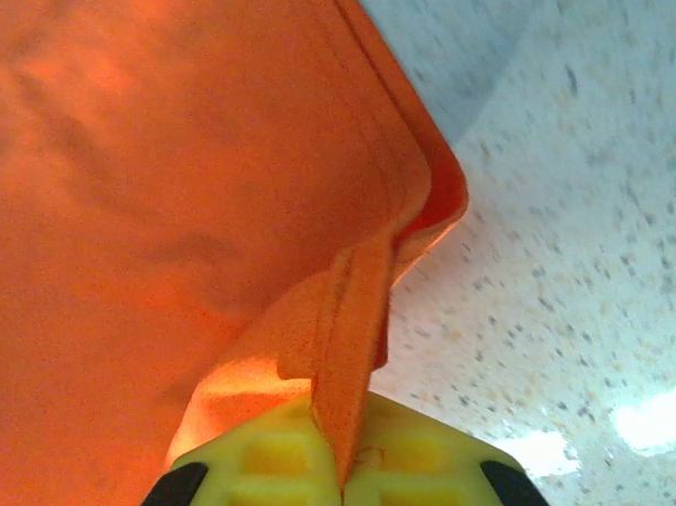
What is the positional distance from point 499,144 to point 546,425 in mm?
93

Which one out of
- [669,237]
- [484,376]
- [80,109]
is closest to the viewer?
[669,237]

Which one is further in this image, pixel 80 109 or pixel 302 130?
pixel 80 109

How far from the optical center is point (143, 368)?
0.20 metres

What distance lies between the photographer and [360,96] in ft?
0.51

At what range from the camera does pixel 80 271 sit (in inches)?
8.05

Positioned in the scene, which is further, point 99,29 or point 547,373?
point 99,29

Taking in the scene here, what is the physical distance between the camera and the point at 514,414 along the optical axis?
14.6cm

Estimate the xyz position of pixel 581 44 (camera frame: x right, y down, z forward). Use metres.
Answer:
(0.074, -0.064, 0.132)

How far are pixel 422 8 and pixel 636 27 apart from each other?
0.06 m

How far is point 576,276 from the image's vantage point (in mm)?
137

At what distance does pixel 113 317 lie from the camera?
20.1cm

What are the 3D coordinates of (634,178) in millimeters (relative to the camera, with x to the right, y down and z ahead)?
(89, -22, 130)

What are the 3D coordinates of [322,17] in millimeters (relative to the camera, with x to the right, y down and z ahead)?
(-5, -85, 157)

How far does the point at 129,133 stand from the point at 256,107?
0.06m

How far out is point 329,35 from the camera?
0.16 m

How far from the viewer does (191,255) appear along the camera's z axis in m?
0.18

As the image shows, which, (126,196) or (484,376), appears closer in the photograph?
(484,376)

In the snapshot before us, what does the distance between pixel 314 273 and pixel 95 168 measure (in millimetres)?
115

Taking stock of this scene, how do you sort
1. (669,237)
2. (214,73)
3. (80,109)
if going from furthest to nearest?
(80,109)
(214,73)
(669,237)

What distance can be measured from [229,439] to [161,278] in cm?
13.6

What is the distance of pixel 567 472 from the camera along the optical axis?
0.463ft

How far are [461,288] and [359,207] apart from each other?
45 mm
